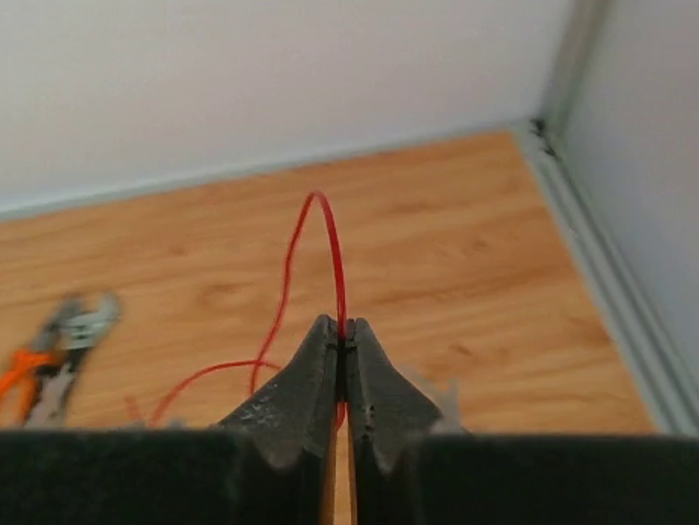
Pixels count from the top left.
1. Which is farther out, the surface at [236, 226] or the surface at [52, 79]?
The surface at [236, 226] is more distant.
2. What distance separates the surface at [330, 259] from the surface at [236, 226]? Roughly is fine.
Estimated: 0.11 m.
3. What's the straight distance from the surface at [565, 260] over to the surface at [247, 50]? Roughly is fine.
0.38 m or so.
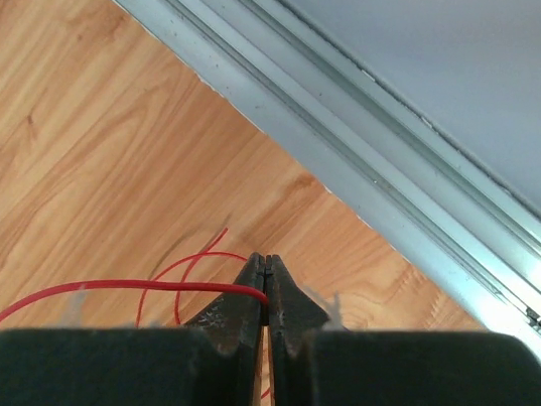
4. Which is farther out, the surface at [475, 213] or the surface at [151, 391]?
The surface at [475, 213] is more distant.
5. What distance separates the surface at [126, 204] from the surface at [375, 74]? Roughly is fine.
Estimated: 0.19 m.
6. What's the straight distance from the surface at [475, 213] over to the surface at [524, 129]? Roughly is fine.
0.06 m or so.
